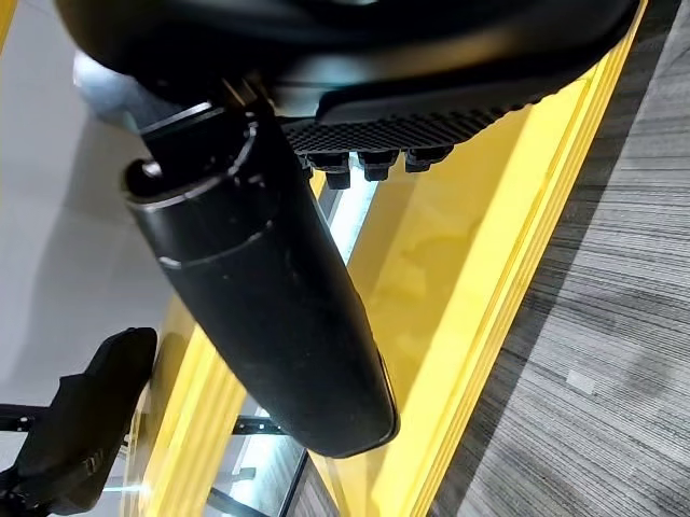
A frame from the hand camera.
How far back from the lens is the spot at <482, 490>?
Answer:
0.620 meters
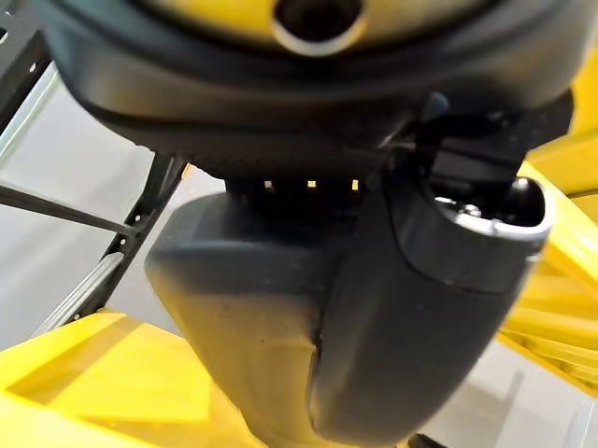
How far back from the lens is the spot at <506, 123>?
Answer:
0.051 meters
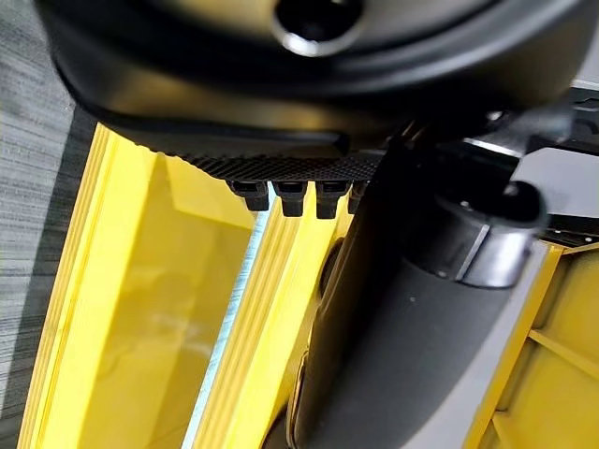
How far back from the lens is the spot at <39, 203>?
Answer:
0.595 meters
